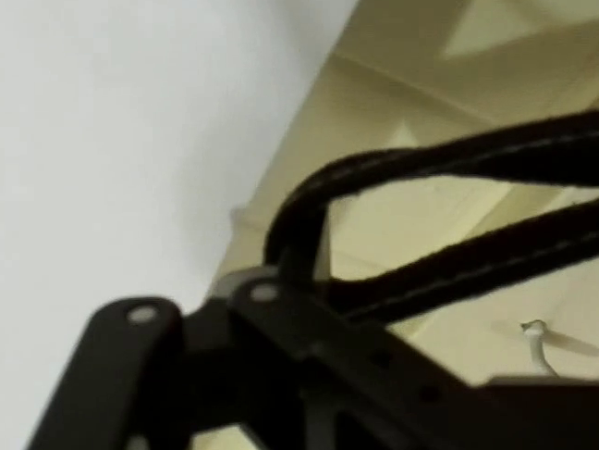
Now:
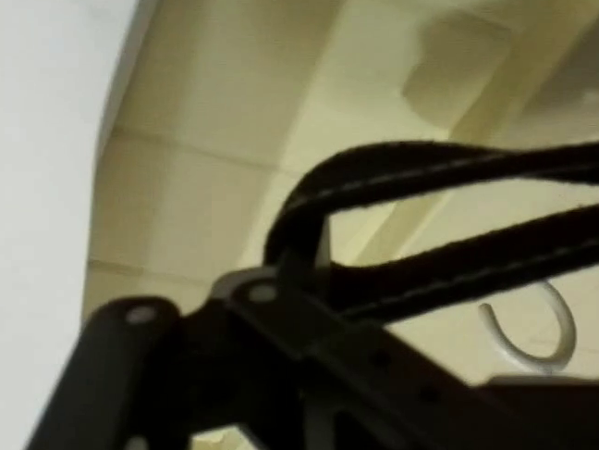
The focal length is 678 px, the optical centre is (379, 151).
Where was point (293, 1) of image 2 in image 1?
[358, 107]
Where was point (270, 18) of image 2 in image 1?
[336, 118]
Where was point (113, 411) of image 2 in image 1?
on the gripper
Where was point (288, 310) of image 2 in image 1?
on the gripper
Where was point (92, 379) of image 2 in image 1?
on the gripper
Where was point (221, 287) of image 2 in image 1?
on the gripper
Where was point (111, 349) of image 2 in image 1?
on the gripper
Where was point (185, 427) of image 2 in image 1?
on the gripper
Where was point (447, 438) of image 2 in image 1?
on the gripper
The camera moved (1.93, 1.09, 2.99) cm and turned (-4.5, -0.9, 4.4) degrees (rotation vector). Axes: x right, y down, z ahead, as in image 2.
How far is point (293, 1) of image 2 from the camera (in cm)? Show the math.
Same point in image 1: (358, 107)
Lens distortion: small
Without the rotation = (358, 107) rotated by (4.5, 0.9, -4.4) degrees = (363, 55)
Shift in x = 363 - 293 = 70 px
Pixels from centre = 363 - 379 = -16 px
Depth = (focal length · move right - pixels from centre · move ahead) / shift = (678 · 1.93 - (-16) · 2.99) / 70 = (1308.54 - (-47.84)) / 70 = 1356.38 / 70 = 19.4 cm
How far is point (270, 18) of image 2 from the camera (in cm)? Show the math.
Same point in image 1: (336, 118)
Lens distortion: small
Without the rotation = (336, 118) rotated by (4.5, 0.9, -4.4) degrees = (342, 67)
Shift in x = 342 - 270 = 72 px
Pixels from centre = 342 - 379 = -37 px
Depth = (focal length · move right - pixels from centre · move ahead) / shift = (678 · 1.93 - (-37) · 2.99) / 72 = (1308.54 - (-110.63)) / 72 = 1419.17 / 72 = 19.7 cm
